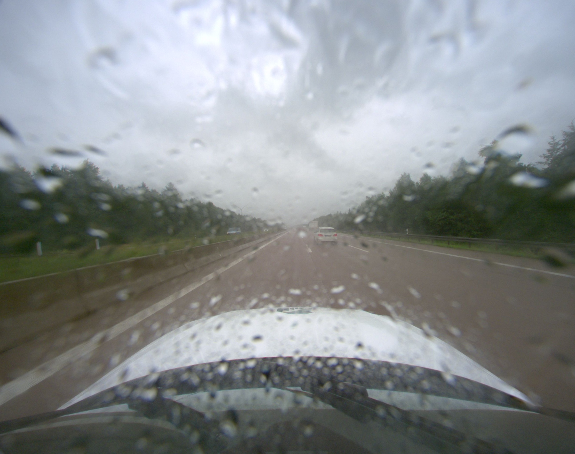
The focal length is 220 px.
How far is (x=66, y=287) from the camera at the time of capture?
3.69 m

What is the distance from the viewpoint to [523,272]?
23.6 ft

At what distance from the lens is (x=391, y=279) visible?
6.20 m

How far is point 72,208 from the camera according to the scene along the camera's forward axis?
41.8 metres

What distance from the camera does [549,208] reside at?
21852mm

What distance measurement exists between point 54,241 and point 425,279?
58.0 metres

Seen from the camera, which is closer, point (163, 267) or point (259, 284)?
point (259, 284)

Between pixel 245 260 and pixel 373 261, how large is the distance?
5.71 m

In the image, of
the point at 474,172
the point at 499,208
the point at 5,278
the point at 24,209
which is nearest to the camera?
the point at 5,278

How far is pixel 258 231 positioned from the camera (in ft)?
79.3

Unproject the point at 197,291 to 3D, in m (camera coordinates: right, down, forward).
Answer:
(-2.25, 1.56, 5.15)

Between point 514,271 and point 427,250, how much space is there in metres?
6.45

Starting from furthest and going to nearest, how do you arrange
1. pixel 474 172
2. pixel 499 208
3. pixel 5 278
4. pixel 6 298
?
pixel 474 172 → pixel 499 208 → pixel 5 278 → pixel 6 298

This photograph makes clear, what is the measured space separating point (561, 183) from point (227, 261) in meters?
33.8

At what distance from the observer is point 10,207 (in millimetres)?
35397

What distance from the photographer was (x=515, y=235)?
2490 cm

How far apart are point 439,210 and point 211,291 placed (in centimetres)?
4303

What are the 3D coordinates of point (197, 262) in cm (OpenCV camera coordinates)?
(-362, 139, 833)

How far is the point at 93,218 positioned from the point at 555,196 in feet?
234

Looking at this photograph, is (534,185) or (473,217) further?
(473,217)

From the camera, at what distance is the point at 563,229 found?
70.7 ft

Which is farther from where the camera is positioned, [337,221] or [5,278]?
[337,221]

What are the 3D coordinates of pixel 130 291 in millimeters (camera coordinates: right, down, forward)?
(-3631, 1453, 4840)
